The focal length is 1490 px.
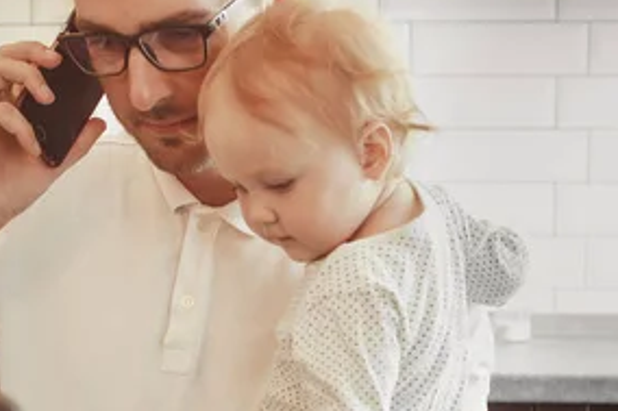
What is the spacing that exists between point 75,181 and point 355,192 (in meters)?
0.40

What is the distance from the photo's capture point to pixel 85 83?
1497 mm

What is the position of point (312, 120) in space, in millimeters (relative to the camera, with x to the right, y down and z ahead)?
(3, -75, 1334)

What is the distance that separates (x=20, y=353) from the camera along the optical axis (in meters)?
1.56

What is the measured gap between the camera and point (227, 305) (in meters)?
1.53

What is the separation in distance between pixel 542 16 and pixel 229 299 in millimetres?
1580

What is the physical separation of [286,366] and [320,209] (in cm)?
15

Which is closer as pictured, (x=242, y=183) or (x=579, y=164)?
(x=242, y=183)

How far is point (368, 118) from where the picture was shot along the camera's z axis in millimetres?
1344

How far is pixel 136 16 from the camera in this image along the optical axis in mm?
1444

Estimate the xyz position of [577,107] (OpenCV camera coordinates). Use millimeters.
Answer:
(527, -191, 2950)

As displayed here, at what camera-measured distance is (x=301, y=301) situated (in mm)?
1341

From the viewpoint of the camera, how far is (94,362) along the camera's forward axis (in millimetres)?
1537

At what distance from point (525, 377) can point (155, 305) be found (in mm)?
990

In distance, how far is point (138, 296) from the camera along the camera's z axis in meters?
1.56

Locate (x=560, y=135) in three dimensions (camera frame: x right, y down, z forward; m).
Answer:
(0.49, -0.14, 2.95)

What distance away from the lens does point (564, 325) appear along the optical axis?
2.95 meters

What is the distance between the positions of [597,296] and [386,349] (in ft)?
5.69

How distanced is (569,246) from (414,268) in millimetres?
1651

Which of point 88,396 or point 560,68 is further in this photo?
point 560,68

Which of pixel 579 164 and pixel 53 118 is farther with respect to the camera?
pixel 579 164
